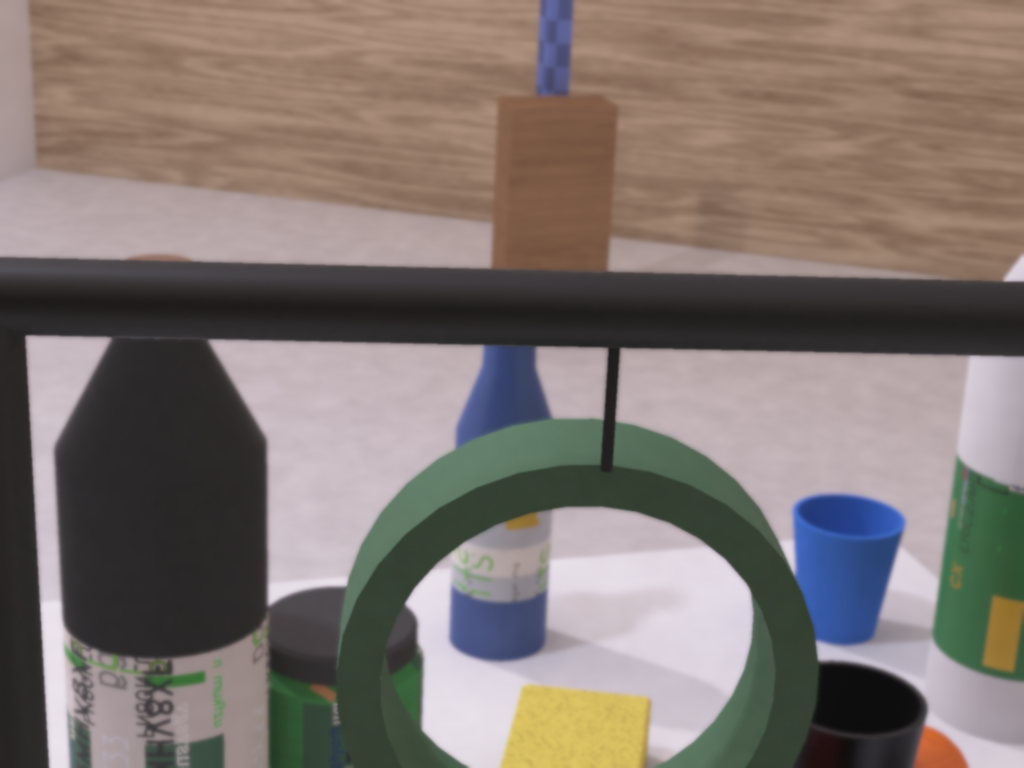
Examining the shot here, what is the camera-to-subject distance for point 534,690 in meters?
0.936

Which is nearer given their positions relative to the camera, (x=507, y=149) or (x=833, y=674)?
(x=833, y=674)

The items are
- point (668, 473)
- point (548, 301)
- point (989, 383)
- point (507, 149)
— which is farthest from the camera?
point (507, 149)

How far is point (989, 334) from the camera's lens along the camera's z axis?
1.001ft

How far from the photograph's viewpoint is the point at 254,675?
743 mm

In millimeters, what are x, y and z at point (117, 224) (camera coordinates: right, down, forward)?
(-1001, -405, 4387)

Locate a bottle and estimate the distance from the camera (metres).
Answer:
[164, 562], 0.696 metres

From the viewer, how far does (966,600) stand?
964mm

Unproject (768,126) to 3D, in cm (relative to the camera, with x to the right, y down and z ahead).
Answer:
(63.2, -63.5, 426.2)

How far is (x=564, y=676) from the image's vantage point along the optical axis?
1.025 m

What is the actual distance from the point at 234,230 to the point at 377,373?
3.720ft

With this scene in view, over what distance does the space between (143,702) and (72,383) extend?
2.650m

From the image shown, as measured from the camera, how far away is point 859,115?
418.7cm

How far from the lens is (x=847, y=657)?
1.062m

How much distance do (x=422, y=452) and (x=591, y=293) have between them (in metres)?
2.730

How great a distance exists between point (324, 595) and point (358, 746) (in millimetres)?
506

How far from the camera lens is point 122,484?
685 millimetres

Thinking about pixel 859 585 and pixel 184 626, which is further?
pixel 859 585
